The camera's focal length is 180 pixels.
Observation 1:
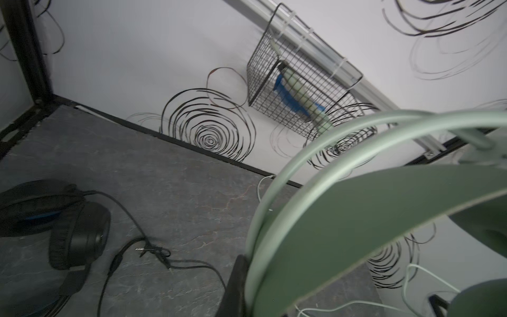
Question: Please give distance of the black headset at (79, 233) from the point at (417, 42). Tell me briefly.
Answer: I get 75.9 cm.

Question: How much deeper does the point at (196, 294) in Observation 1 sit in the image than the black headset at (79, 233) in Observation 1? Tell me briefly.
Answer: 11.4 cm farther.

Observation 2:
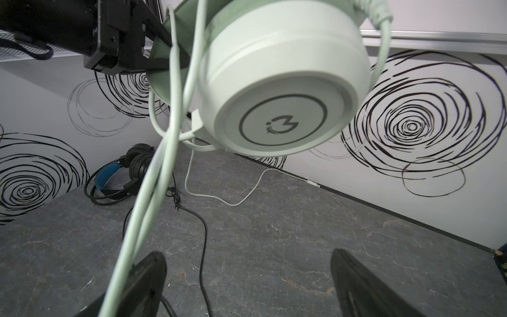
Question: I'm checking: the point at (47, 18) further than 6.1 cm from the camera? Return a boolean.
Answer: true

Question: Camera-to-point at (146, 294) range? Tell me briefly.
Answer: Around 7.7 cm.

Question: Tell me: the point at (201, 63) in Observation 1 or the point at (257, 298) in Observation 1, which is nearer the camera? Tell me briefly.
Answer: The point at (257, 298) in Observation 1.

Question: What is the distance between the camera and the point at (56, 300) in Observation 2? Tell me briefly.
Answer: Around 33.9 cm.

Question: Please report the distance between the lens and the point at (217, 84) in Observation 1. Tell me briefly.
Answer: 49.4 cm, roughly.

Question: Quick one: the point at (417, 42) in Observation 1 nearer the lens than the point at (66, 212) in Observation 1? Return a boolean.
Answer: false

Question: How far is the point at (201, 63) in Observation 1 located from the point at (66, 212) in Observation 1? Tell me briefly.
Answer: Roughly 38.9 cm in a straight line.

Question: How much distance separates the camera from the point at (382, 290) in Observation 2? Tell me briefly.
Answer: 6.4 cm, roughly.

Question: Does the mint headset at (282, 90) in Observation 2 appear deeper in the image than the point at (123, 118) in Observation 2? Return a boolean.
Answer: false

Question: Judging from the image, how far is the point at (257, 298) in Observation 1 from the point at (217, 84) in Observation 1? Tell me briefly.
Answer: Straight line: 50.4 cm.

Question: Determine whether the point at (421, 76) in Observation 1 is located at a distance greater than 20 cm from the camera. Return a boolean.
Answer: true

